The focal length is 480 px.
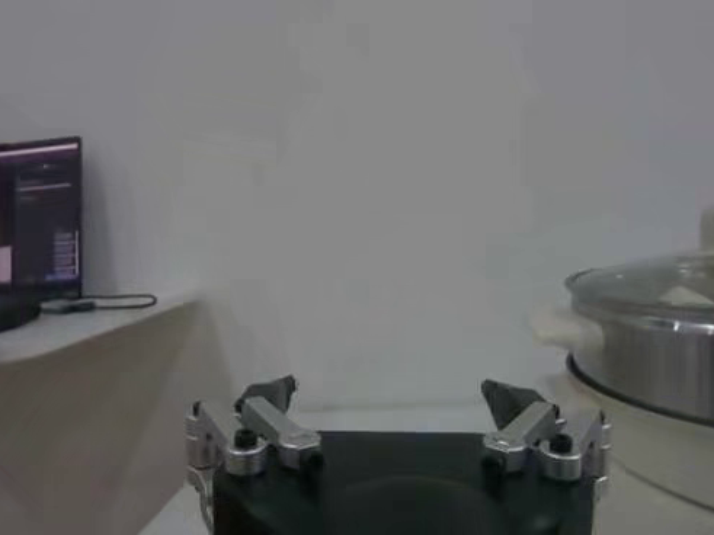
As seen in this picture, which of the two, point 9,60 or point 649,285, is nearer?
point 649,285

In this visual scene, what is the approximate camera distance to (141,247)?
31.44 inches

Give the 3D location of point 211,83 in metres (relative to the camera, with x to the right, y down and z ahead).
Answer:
(-0.230, -0.291, 0.764)

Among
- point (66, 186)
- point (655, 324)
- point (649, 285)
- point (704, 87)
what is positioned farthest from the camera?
point (66, 186)

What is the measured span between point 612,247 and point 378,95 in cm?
40.7

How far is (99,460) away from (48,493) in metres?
0.125

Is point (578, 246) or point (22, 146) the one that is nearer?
point (578, 246)

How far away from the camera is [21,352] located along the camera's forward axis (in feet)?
1.492

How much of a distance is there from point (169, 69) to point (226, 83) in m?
0.101

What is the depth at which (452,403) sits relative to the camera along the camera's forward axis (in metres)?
0.720

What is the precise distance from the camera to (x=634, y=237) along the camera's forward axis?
661 mm

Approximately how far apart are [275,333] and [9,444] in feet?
1.796

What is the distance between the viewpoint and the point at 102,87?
798 millimetres

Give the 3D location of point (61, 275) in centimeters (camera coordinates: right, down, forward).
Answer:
(-47.0, 1.3, 77.2)

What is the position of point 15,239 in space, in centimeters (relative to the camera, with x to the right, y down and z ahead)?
(-55.6, -4.6, 78.9)

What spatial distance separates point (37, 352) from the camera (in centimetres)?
46.2

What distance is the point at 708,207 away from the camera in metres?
0.638

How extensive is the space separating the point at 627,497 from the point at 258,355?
56.0cm

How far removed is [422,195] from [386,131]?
4.36 inches

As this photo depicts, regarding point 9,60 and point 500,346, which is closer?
point 500,346

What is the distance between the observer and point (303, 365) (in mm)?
760

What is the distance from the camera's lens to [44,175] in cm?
78.5

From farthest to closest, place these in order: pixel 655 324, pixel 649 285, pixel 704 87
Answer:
1. pixel 704 87
2. pixel 649 285
3. pixel 655 324
